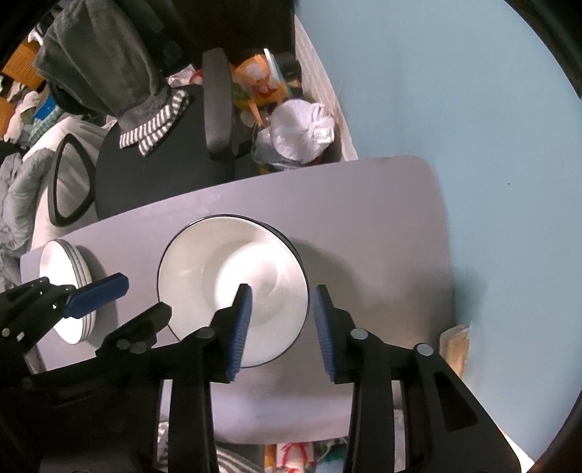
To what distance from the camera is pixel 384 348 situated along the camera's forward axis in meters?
0.072

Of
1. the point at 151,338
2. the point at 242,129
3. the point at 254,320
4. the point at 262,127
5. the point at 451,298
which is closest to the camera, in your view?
the point at 151,338

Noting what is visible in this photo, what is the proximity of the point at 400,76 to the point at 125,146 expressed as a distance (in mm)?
682

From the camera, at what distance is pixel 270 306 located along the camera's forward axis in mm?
188

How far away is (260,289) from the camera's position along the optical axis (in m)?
0.193

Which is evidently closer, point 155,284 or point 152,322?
point 152,322

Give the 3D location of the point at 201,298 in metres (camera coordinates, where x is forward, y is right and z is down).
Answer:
(0.182, -0.071, 0.056)

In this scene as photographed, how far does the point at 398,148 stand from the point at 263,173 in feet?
1.671

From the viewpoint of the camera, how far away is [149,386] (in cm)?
5.4

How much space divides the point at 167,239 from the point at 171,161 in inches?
13.20

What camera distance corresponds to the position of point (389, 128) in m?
0.312

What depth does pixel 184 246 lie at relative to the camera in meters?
0.158

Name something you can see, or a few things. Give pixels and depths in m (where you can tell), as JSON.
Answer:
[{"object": "white tied bag", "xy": [302, 135], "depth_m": 0.583}, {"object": "black office chair", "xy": [160, 164], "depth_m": 0.493}, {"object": "grey table", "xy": [371, 226], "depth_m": 0.232}, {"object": "light blue wall", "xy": [473, 109]}]

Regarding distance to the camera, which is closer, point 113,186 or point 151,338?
point 151,338

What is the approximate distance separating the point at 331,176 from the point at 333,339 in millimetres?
192

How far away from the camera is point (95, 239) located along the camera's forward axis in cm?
25.9

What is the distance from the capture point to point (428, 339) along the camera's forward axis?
22.0 cm

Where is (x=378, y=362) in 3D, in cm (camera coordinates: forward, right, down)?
(6.4, 3.4, 4.4)
